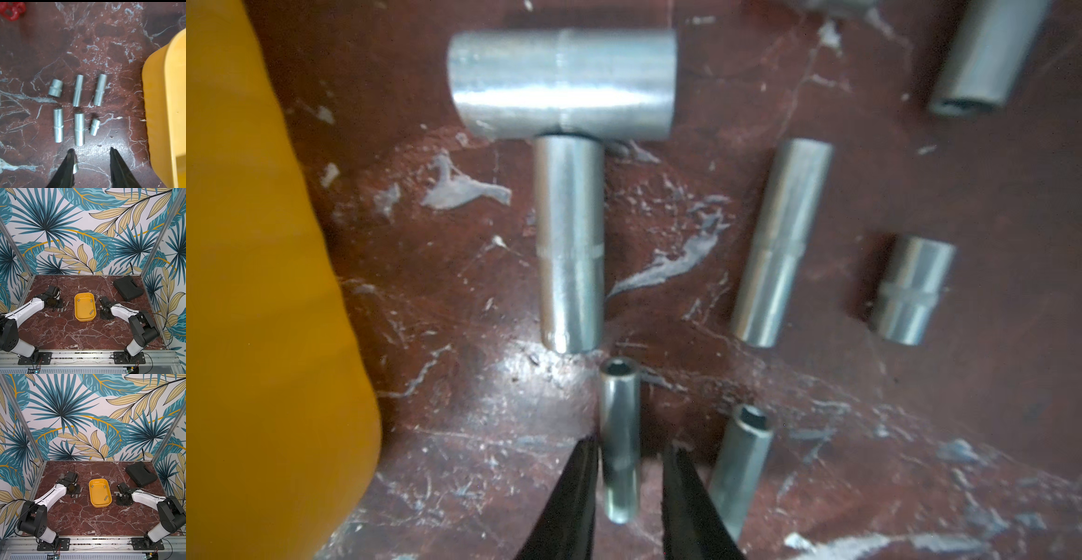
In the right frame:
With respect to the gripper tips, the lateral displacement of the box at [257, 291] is 8.8 cm to the left.
